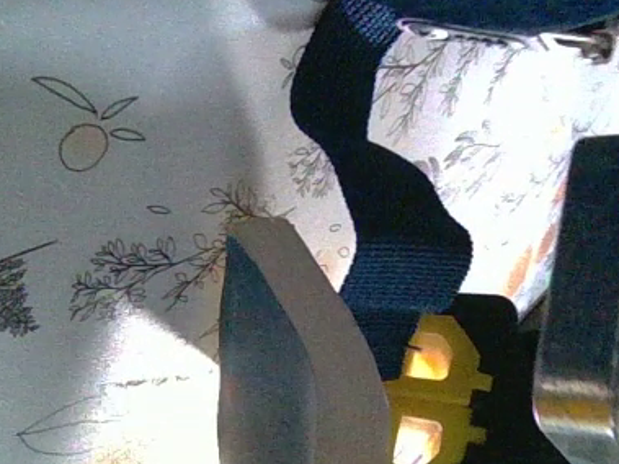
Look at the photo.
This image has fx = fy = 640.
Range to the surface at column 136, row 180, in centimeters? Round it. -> 11 centimeters
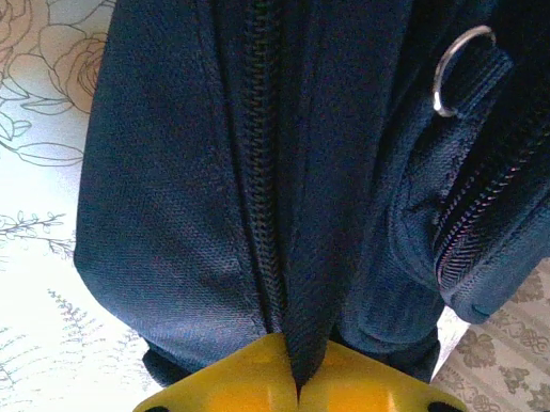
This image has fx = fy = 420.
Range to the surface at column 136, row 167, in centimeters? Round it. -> 10 centimeters
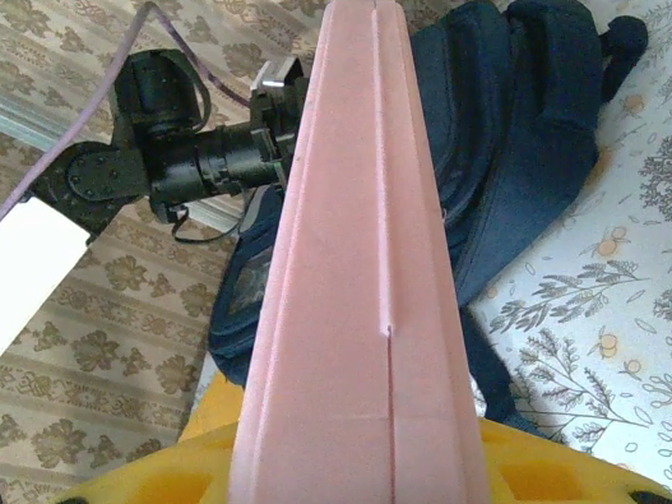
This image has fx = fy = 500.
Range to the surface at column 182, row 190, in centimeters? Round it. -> 42 centimeters
